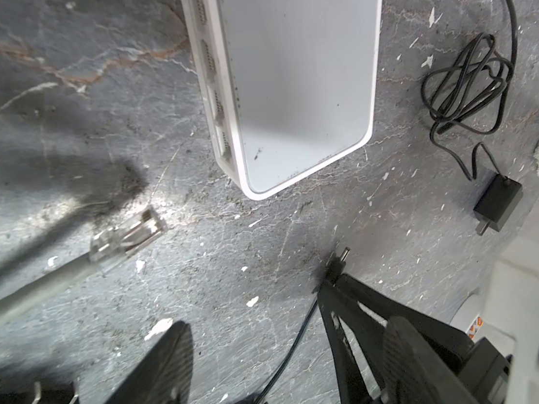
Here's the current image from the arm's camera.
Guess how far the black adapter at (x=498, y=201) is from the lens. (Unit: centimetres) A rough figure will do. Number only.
35
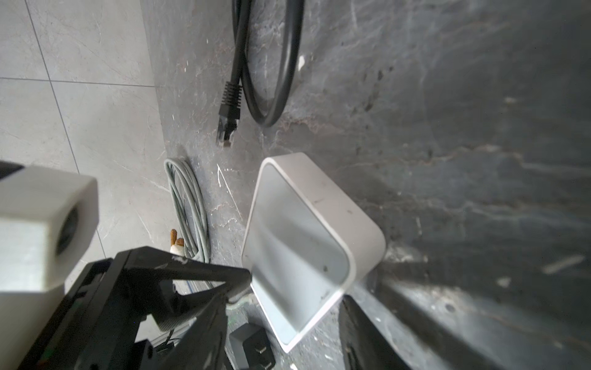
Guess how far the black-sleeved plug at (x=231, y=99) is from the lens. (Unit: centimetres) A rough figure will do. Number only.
14
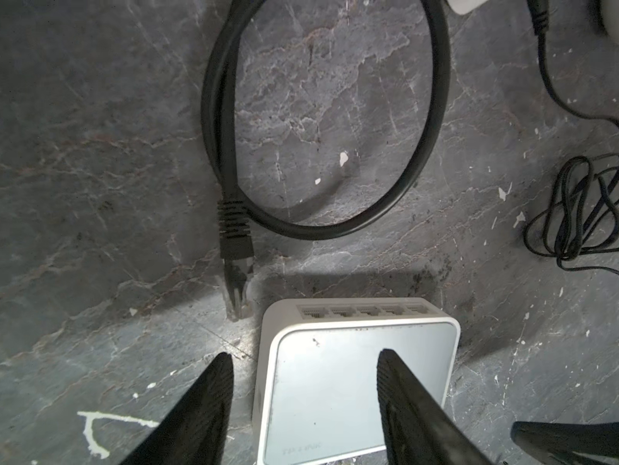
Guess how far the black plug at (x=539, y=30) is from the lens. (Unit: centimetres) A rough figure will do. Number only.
14
